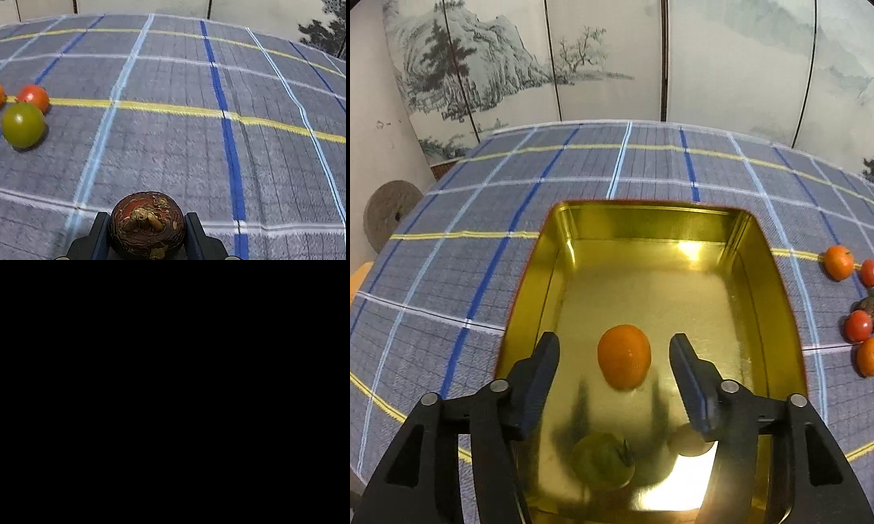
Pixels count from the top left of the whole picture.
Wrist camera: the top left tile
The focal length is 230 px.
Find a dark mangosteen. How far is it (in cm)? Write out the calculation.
Location: (147, 228)
Edge pixels: (109, 231), (185, 227)
Apparent size = √((185 − 109)² + (231 − 227)²) = 76 px
Real size ≈ 3.6 cm
Distance from the camera = focal length × real size ÷ apparent size = 230 × 3.6 ÷ 76 = 10.9 cm
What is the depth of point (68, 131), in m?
0.186
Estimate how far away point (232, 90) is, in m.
0.228
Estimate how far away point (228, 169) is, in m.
0.161
